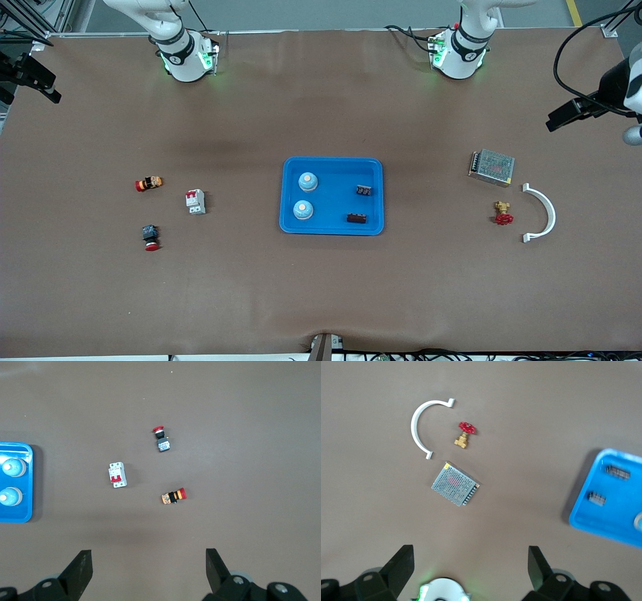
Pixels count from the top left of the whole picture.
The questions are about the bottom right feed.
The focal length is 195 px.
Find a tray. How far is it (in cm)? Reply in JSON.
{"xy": [616, 513], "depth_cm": 63.1}
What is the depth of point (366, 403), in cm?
60.5
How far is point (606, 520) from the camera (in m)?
0.640
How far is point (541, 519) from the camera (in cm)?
65.7
